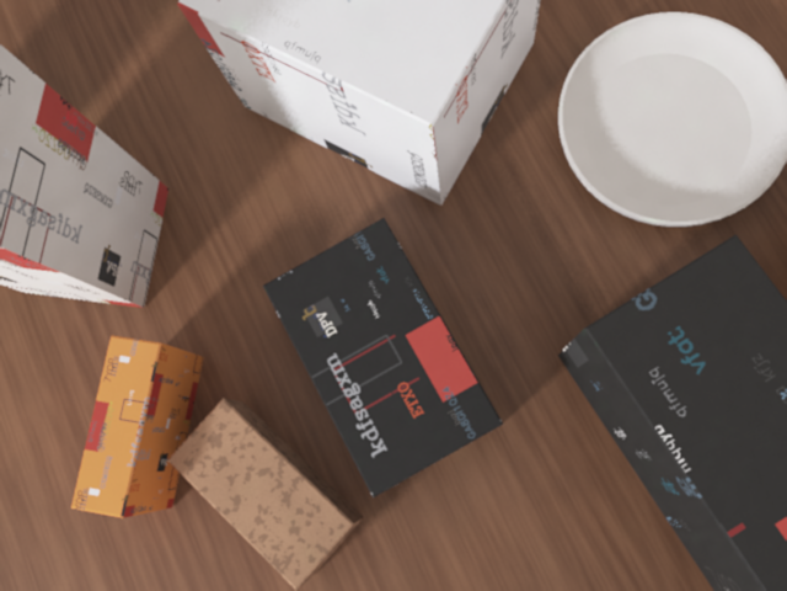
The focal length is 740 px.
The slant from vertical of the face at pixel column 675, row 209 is 65 deg.
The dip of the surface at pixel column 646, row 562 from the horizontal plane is 0 deg.
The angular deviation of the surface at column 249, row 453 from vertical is 90 deg.
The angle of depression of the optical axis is 77 deg.
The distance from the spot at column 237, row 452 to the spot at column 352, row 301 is 0.08 m.
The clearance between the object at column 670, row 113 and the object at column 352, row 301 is 0.09 m.
